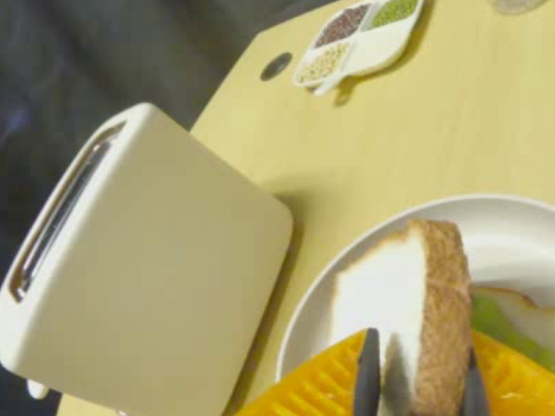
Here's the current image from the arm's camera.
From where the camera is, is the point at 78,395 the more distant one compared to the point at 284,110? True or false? False.
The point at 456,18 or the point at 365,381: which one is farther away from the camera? The point at 456,18.
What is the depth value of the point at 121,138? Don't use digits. Twenty-seven centimetres.
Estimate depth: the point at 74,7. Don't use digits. Seventy-one centimetres.
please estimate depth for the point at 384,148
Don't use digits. Thirty-six centimetres.
